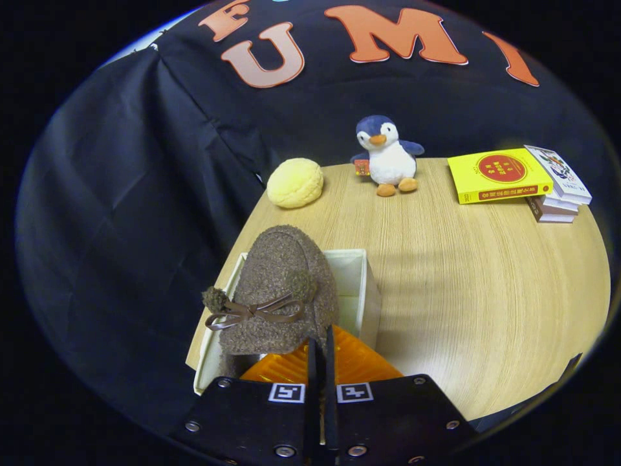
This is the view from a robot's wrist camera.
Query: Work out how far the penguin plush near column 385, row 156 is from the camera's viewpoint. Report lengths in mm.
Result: Estimated at 468 millimetres.
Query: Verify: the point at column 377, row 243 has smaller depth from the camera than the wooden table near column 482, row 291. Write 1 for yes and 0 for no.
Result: 0
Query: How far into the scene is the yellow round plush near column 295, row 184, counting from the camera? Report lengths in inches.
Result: The camera is 21.4 inches from the yellow round plush near column 295, row 184.
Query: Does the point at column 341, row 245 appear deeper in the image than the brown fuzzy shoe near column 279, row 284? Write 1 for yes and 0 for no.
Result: 1
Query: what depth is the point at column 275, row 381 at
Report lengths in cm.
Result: Roughly 7.5 centimetres.
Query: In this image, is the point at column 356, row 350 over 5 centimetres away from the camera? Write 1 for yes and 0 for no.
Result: 1
